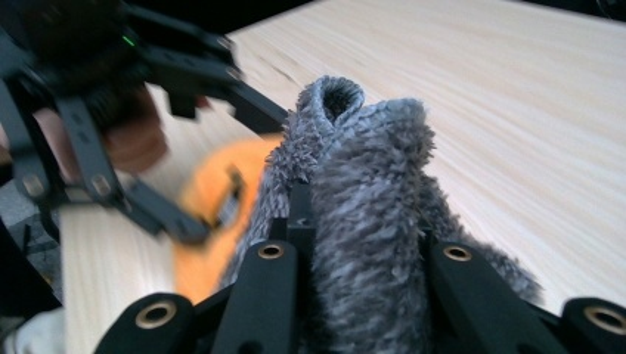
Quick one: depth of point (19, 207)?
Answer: 135.5 cm, roughly.
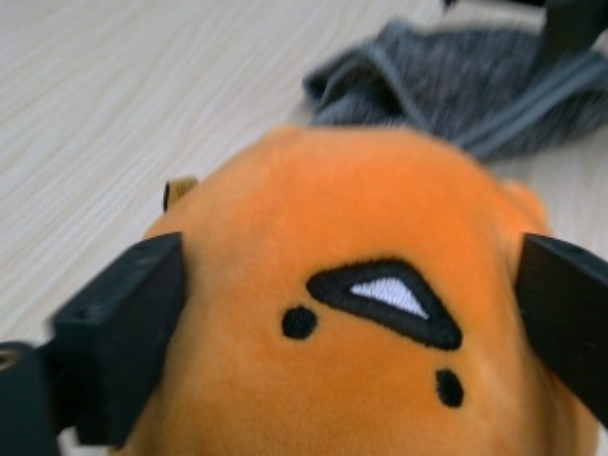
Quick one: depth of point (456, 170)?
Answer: 9.9 cm, roughly.
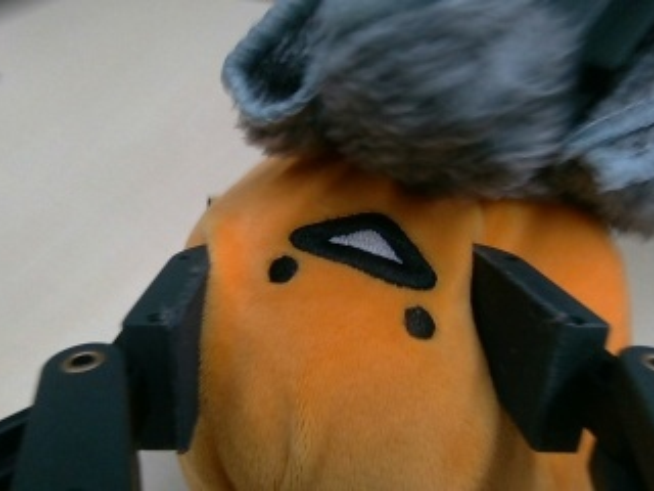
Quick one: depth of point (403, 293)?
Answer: 9.0 cm, roughly.
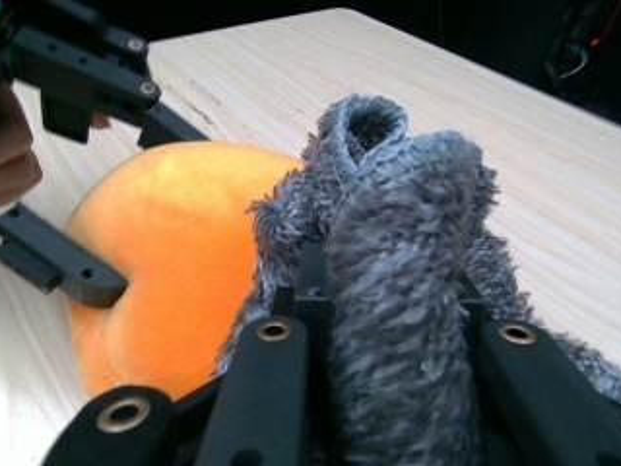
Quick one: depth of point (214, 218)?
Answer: 13.5 cm, roughly.
